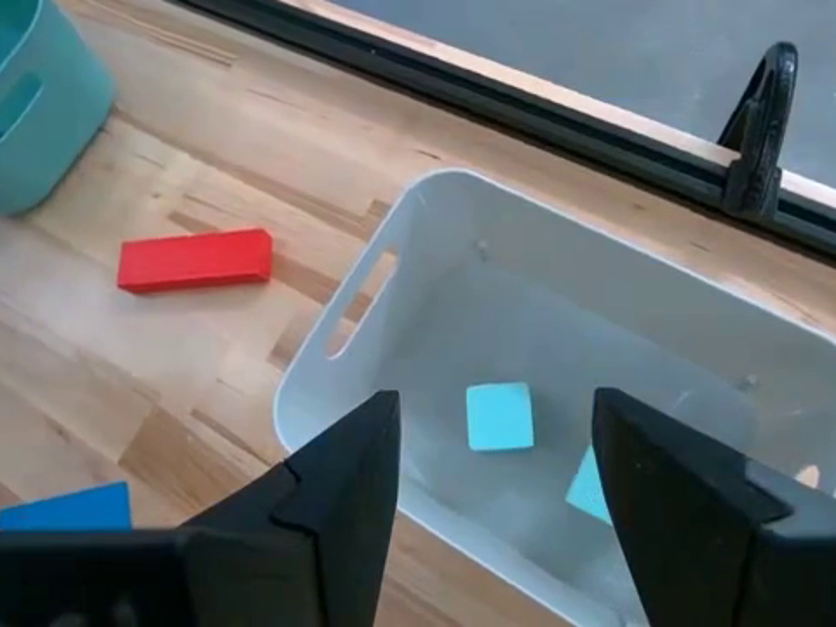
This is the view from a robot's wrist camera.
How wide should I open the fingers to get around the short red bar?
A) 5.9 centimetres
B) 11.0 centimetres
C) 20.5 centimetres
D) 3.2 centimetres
D
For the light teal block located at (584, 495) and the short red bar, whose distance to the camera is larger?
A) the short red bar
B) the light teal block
A
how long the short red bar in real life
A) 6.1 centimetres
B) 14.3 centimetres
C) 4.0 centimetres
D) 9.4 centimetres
D
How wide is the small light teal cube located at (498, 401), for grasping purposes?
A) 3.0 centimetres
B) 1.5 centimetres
A
